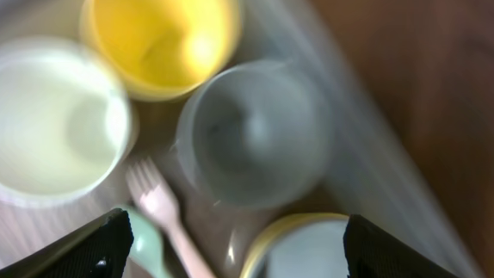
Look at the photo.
Lining the jaws up with the yellow bowl at (157, 21) requires a translation of 0.052 m to the left and 0.062 m up.
Counting only the direction the gripper points, the yellow bowl at (157, 21) is ahead of the jaw tips by 0.126 m.
